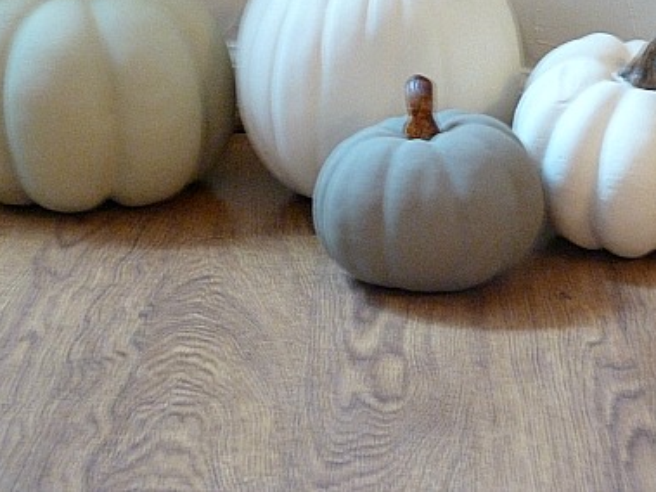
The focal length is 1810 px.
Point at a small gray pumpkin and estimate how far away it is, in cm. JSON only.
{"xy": [430, 200], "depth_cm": 130.5}
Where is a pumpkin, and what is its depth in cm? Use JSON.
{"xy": [369, 42], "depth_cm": 141.9}
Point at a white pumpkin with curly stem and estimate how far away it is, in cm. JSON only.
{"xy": [643, 142], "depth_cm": 136.3}
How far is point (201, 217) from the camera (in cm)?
149.8
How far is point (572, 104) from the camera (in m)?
1.40
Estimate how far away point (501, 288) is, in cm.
136.6
